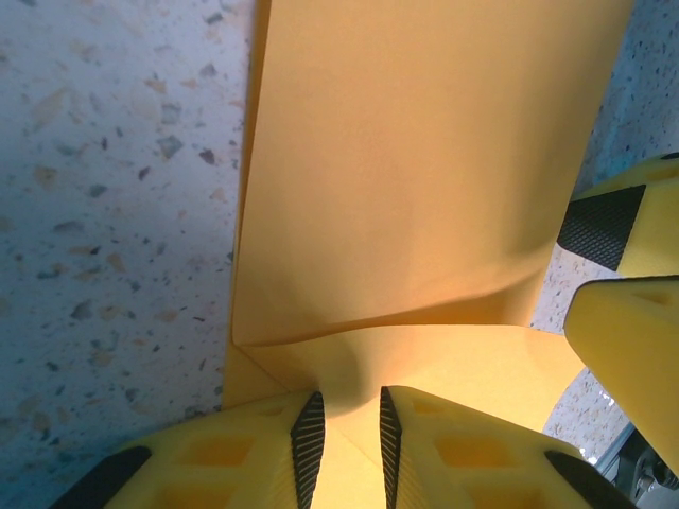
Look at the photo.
From the hand camera's perspective, the paper near (424, 159) is offset from the gripper centerline by 2.0 in up.
To reach the paper near (424, 159), the hand has to go right.
The along-axis distance from the fingertips to the paper near (424, 159) works out to 0.8 in.
